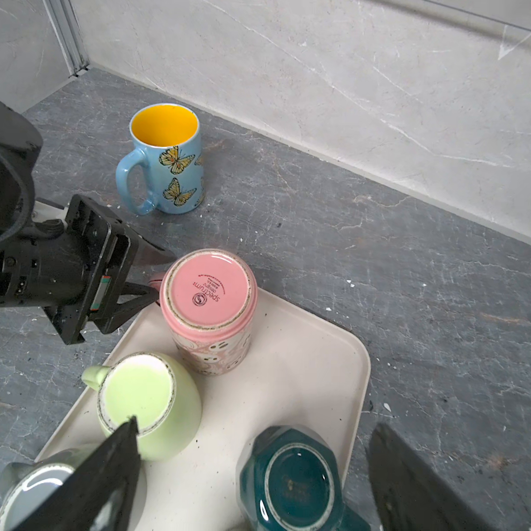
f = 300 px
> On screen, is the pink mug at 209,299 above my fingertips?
Yes
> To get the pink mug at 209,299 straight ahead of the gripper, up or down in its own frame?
Down
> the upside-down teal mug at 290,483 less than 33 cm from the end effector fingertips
Yes
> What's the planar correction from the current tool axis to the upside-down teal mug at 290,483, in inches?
Right 0.8 in / down 4.8 in
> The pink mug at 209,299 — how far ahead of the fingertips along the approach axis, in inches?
Roughly 5.9 in
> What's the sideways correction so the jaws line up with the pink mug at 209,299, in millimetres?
Left 44 mm
